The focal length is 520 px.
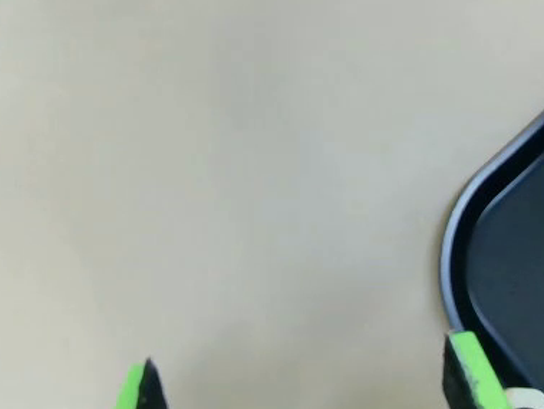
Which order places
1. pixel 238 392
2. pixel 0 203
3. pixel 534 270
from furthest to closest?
pixel 0 203
pixel 238 392
pixel 534 270

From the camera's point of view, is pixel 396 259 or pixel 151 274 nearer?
pixel 396 259

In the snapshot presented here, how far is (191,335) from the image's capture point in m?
0.25

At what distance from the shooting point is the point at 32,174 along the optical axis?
11.11 inches

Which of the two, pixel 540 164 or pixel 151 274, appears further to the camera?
pixel 151 274

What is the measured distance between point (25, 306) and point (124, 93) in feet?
0.44

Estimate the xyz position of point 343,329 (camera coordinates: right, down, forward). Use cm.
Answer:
(3.3, 5.9, 24.0)

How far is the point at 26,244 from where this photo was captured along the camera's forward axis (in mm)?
277

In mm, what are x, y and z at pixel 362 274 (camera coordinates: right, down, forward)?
(42, 33, 241)

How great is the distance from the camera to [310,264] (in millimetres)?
246

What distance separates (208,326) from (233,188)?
0.07m

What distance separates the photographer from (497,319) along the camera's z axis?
223mm

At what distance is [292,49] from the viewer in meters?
0.26

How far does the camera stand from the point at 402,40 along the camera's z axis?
250 mm

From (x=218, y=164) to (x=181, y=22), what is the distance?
8.5 centimetres

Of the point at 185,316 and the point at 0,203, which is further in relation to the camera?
the point at 0,203

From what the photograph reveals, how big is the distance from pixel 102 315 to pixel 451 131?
200mm

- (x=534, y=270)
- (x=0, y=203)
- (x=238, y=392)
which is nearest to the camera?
(x=534, y=270)

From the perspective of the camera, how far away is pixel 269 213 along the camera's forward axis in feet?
0.83

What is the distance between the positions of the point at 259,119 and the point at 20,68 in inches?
6.31

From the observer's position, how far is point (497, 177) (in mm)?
228

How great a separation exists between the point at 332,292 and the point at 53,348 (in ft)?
0.51

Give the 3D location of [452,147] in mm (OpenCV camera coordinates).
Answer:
(87, -27, 239)
